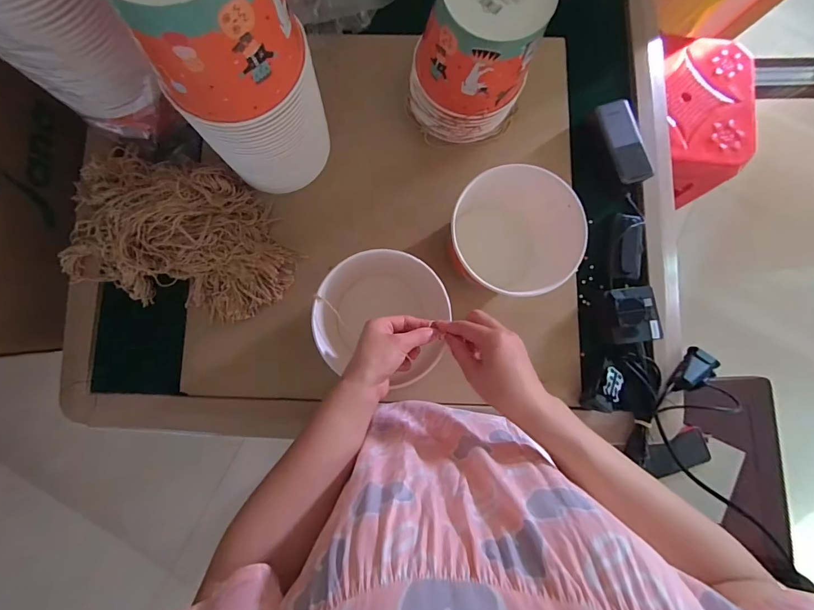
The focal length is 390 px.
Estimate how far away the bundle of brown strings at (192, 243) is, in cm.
57.8
